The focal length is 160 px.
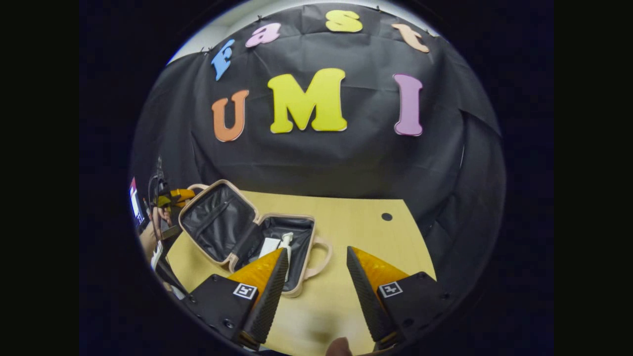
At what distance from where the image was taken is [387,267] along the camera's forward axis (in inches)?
4.05

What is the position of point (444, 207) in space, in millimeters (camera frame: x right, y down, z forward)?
(869, 111, 824)

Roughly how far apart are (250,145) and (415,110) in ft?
2.784

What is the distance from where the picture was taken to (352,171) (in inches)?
31.02

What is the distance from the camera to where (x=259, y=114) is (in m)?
0.698

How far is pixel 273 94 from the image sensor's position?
0.636 meters

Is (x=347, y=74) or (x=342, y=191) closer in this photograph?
(x=347, y=74)

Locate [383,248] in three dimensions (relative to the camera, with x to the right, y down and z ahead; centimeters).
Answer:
(25.5, 23.4, 53.1)

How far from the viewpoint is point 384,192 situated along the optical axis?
2.708 ft

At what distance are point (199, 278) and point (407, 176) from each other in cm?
106.6

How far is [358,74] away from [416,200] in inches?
31.92

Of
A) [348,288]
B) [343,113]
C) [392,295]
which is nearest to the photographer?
[392,295]

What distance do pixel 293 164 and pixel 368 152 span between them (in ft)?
1.250

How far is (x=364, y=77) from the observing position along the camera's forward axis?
0.523 meters

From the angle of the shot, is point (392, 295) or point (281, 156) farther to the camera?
point (281, 156)

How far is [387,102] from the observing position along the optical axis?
56.4 centimetres

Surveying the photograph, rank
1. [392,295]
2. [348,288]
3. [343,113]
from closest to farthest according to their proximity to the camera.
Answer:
[392,295], [348,288], [343,113]

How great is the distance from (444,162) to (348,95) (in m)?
0.626

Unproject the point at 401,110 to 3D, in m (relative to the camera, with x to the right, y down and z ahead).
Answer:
(0.391, -0.426, 0.569)

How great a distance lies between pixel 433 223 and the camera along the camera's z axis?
919mm

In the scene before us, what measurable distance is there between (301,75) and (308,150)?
1.413ft

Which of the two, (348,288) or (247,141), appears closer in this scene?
(348,288)

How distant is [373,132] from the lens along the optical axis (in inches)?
25.94
